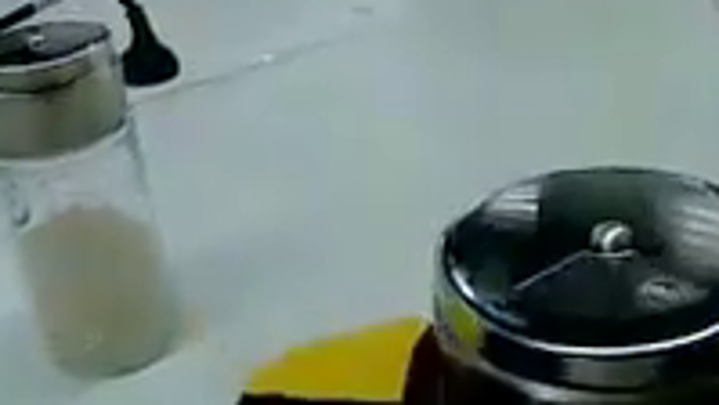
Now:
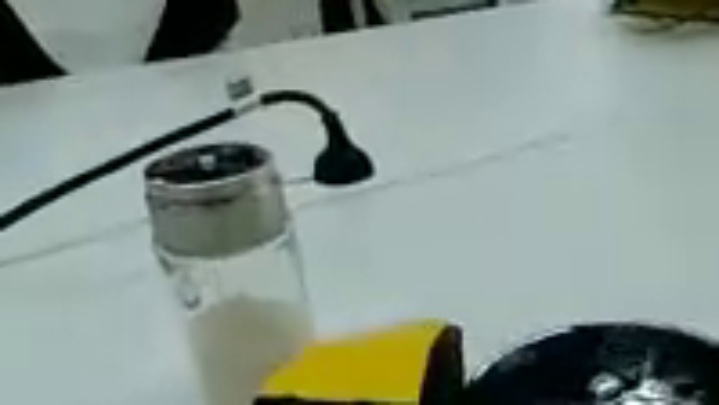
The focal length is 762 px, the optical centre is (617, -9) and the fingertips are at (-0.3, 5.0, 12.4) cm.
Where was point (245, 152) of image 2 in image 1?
[77, 29]
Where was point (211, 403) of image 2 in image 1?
[47, 334]
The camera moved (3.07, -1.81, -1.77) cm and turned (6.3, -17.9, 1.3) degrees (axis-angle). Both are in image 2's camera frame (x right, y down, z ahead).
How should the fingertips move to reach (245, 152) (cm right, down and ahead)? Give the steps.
In image 1: (77, 29)
Lens distortion: too large to triangulate
Depth ~ 21.2 cm
Right of the camera ~ -11.5 cm
Down from the camera ~ 5.0 cm
Offset = (right, down, depth) - fingertips = (-11.5, 5.0, 21.2) - (-0.3, 5.0, 12.4) = (-11.2, 0.0, 8.8) cm
Would the fingertips close on that exact spot? no
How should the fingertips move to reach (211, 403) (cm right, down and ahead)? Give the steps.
In image 1: (47, 334)
Lens distortion: too large to triangulate
Depth ~ 19.4 cm
Right of the camera ~ -13.1 cm
Down from the camera ~ 13.3 cm
Offset = (right, down, depth) - fingertips = (-13.1, 13.3, 19.4) - (-0.3, 5.0, 12.4) = (-12.8, 8.3, 7.0) cm
Would the fingertips close on that exact spot? no
